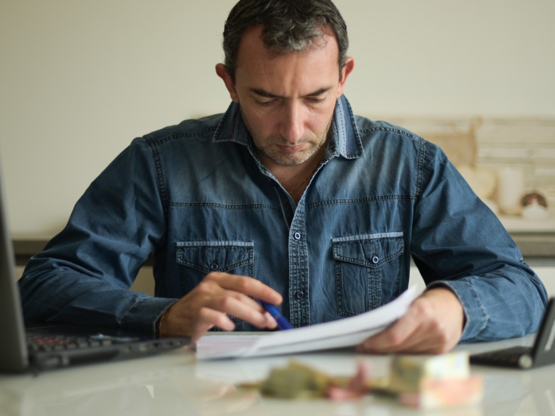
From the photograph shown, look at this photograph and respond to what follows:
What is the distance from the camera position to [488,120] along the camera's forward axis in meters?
2.93

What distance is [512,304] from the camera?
123cm

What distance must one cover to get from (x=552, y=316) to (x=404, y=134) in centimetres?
82

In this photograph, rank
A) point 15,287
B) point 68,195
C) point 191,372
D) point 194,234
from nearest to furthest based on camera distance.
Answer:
point 15,287 < point 191,372 < point 194,234 < point 68,195

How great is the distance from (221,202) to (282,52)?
37 cm

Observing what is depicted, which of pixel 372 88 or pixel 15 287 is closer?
pixel 15 287

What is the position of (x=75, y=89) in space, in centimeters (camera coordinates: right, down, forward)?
(-81, -47, 292)

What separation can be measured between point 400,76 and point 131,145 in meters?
1.60

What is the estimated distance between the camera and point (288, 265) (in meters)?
1.58

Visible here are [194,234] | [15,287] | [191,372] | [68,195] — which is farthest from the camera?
[68,195]

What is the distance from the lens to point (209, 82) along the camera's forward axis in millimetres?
2935

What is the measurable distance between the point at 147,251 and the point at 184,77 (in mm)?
1482

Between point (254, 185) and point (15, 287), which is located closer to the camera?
point (15, 287)

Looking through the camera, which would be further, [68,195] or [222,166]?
[68,195]

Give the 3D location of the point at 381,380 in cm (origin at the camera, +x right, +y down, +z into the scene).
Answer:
(12, 20, 84)

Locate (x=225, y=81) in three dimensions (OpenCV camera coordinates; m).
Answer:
(-0.12, -0.29, 1.65)

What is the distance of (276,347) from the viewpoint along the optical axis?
0.97m

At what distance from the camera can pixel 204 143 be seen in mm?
1672

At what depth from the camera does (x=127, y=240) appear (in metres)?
1.55

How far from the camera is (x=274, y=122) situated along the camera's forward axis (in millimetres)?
1500

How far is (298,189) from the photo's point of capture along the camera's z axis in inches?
64.6

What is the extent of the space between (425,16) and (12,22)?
167cm

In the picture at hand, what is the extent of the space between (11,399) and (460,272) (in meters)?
0.97
